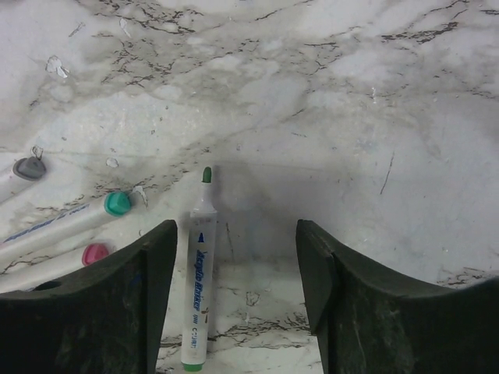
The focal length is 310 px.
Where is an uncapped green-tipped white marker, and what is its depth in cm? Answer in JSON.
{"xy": [198, 273], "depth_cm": 15.5}
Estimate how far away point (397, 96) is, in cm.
13.6
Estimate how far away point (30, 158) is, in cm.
15.3
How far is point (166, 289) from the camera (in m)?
0.128
